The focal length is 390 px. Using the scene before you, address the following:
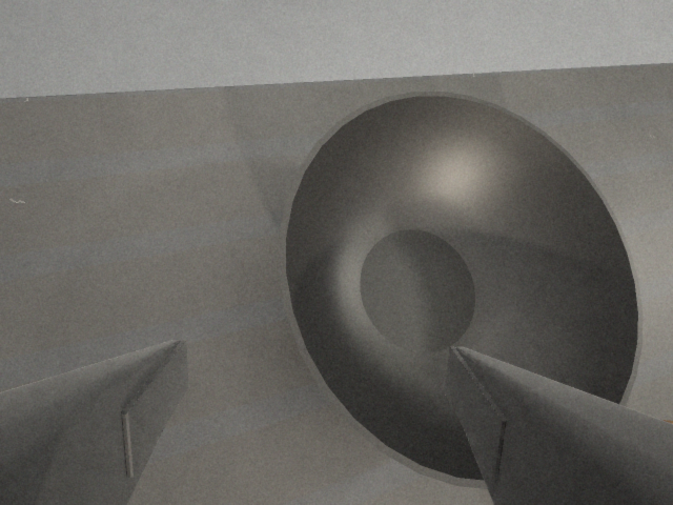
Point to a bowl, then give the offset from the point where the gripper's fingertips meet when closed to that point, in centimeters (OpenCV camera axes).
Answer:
(450,265), offset (7.9, -2.1, 15.4)

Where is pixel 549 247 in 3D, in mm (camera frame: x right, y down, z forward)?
(132, -3, 242)

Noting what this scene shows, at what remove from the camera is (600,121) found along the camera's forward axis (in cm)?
34.0

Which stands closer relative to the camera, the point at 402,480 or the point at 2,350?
the point at 2,350

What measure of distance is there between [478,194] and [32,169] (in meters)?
0.261

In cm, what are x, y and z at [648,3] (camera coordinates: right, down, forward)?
(127.2, -101.4, 159.4)

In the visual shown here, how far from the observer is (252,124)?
0.832ft

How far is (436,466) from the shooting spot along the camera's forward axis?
15.8cm

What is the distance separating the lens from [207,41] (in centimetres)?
101.6

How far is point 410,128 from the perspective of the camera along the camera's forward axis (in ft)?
0.734

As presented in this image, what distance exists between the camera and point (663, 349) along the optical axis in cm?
28.5

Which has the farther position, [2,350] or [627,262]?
[627,262]

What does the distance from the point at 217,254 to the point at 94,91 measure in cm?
91.6

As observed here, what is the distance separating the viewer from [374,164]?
23.0cm

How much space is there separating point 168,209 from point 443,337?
0.180 meters

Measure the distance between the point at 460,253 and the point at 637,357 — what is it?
107mm

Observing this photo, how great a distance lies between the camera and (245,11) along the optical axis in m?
1.075

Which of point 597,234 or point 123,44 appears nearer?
point 597,234
